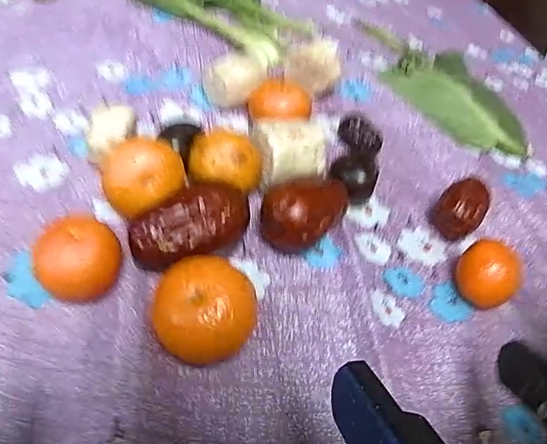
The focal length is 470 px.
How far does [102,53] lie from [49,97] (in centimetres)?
6.0

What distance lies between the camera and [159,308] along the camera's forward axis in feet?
0.485

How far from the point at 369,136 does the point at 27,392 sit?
0.705 feet

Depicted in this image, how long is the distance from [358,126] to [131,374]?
182 millimetres

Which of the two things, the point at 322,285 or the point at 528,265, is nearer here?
the point at 322,285

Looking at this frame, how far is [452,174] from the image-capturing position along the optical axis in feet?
0.900

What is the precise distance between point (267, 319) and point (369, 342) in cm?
4.2

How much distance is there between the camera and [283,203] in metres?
0.189

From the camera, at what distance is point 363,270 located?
0.205m

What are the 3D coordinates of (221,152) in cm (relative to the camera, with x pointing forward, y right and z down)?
(20.0, -2.2, -3.0)

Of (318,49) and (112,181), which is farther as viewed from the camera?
(318,49)

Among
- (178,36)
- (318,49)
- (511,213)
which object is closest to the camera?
(511,213)

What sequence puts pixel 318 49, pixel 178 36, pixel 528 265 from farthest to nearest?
pixel 178 36
pixel 318 49
pixel 528 265

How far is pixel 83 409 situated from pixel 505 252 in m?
0.191

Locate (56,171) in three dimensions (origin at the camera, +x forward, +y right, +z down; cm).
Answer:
(20.9, -10.5, -2.6)

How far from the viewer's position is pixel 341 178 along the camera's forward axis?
0.224 metres

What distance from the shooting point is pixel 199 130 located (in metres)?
0.218

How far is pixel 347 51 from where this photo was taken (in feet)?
1.185

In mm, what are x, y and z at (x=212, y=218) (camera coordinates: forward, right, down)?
(177, -23, -1)

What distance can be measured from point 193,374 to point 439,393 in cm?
10.1

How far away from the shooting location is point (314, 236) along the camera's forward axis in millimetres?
194

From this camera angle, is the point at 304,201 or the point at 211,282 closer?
the point at 211,282

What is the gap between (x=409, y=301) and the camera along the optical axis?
20.3cm
